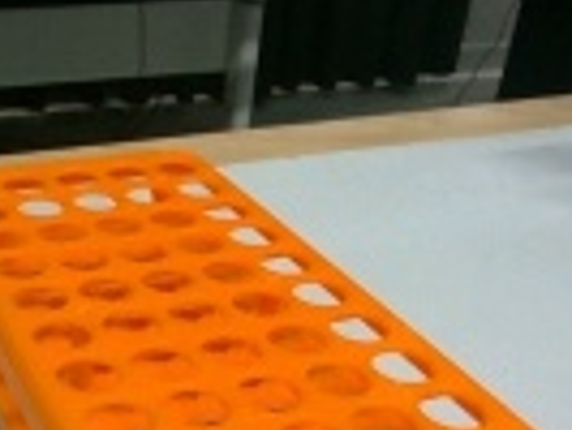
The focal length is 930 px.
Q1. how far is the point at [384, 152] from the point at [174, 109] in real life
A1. 1.890 meters

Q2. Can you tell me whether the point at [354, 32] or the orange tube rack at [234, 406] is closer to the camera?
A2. the orange tube rack at [234, 406]

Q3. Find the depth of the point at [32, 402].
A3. 0.243 meters

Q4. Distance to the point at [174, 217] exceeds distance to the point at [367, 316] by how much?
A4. 0.051 meters

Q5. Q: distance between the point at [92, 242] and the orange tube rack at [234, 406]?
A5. 0.104 meters

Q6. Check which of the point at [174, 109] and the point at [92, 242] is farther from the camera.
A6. the point at [174, 109]

